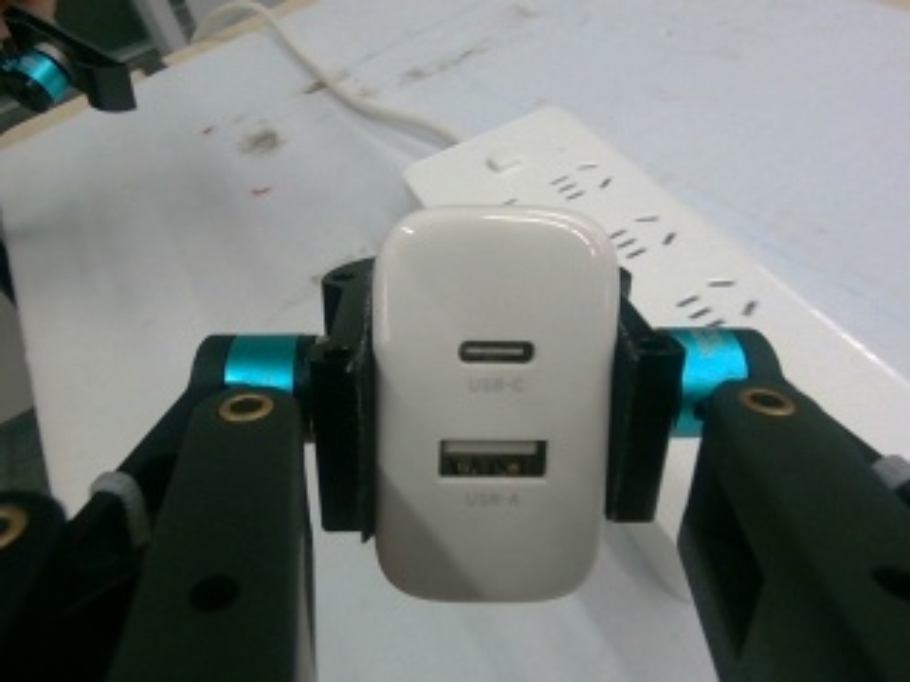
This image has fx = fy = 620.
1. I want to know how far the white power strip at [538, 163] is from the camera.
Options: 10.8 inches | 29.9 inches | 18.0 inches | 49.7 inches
10.8 inches
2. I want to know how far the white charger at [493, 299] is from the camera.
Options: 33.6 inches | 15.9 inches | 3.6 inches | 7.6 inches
3.6 inches
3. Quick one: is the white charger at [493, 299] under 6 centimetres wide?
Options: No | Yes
Yes
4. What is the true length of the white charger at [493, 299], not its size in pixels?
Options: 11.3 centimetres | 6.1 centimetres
6.1 centimetres
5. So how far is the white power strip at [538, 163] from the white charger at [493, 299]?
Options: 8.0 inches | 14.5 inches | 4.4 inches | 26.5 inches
8.0 inches
